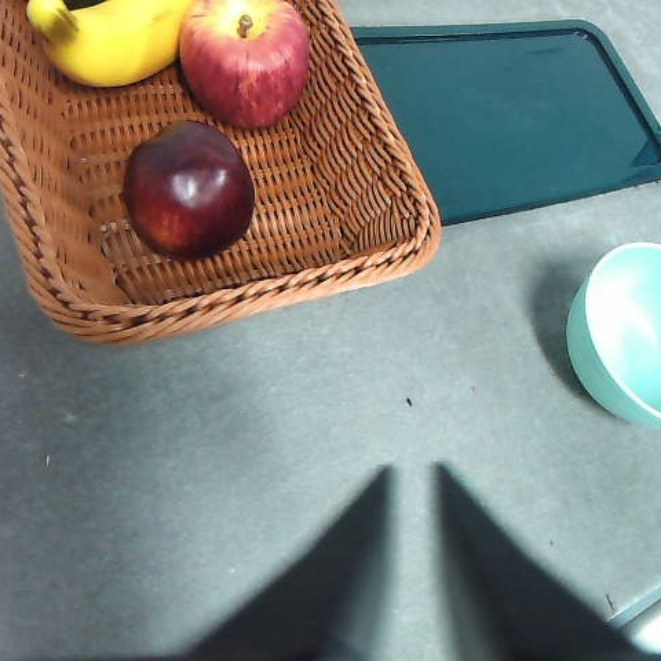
Operator: To shift a zoomed-in viewing window from the red apple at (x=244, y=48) over to the banana, would the window move left or right?
Robot: left
Operator: Of the left or right border of the picture, which does the banana sit nearer to?
Robot: left
Operator: To centre the pale green bowl at (x=660, y=350) in view, should the wrist camera pan left or right?
Robot: right
Operator: Would a small move of the gripper to the camera's left take it farther from the red apple?
Robot: no
